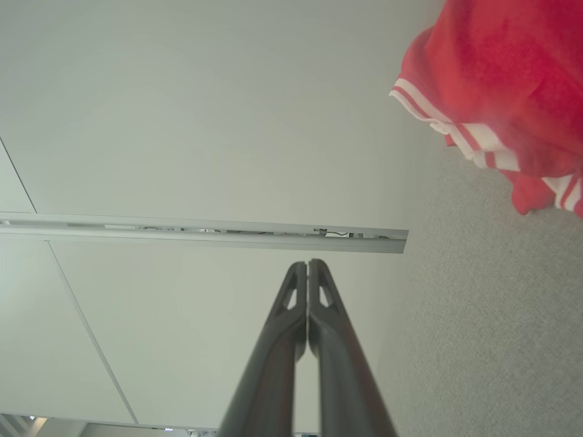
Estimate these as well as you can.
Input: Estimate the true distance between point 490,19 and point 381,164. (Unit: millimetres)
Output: The distance separating point 490,19 and point 381,164 is roughly 417 mm.
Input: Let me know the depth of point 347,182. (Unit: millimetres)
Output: The picture puts point 347,182 at a depth of 590 mm.
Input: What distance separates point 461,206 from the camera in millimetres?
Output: The estimated depth of point 461,206 from the camera is 268 mm.
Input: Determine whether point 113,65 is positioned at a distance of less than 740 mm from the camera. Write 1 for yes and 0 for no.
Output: 1
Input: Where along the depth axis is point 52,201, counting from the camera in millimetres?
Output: The picture puts point 52,201 at a depth of 655 mm.
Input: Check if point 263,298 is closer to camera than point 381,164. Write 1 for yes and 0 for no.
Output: 0
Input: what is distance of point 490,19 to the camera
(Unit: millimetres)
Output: Relative to the camera, point 490,19 sits at a depth of 153 mm.
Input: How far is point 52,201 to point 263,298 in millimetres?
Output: The estimated distance from point 263,298 to point 52,201 is 527 mm.
